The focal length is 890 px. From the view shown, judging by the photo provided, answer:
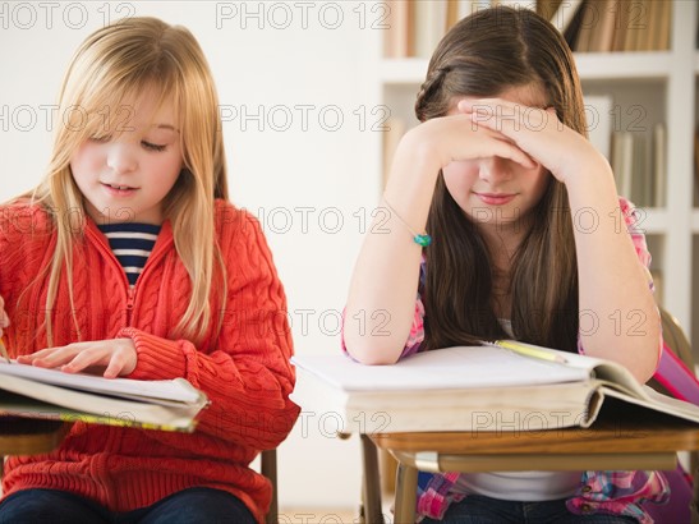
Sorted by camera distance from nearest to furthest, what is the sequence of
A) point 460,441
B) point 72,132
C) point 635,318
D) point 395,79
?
1. point 460,441
2. point 635,318
3. point 72,132
4. point 395,79

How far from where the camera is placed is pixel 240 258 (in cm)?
128

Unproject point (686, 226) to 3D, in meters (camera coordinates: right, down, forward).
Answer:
(0.80, -0.08, 2.11)

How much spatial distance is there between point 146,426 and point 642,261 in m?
0.72

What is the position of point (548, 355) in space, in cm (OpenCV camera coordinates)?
(19, 9, 86)

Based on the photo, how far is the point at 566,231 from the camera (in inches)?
47.2

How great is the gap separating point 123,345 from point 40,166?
157 centimetres

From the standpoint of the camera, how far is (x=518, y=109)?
1.03 metres

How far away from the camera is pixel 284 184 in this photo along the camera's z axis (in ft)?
8.09

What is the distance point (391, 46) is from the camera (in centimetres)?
213

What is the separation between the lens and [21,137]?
7.95 ft

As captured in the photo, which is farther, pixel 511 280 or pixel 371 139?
pixel 371 139

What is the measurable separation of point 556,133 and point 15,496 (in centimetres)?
76

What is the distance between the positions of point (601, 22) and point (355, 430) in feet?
5.37

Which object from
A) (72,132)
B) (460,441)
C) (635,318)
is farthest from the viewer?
(72,132)

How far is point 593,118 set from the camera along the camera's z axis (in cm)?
209

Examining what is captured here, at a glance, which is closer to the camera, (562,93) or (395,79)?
(562,93)

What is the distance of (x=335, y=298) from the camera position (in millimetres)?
2484

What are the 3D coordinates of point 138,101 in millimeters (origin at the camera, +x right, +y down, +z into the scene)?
(-286, -218, 1200)

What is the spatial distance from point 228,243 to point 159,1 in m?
1.35

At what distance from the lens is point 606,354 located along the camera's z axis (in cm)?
102

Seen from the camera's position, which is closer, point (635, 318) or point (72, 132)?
point (635, 318)

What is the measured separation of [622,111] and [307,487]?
4.42 feet
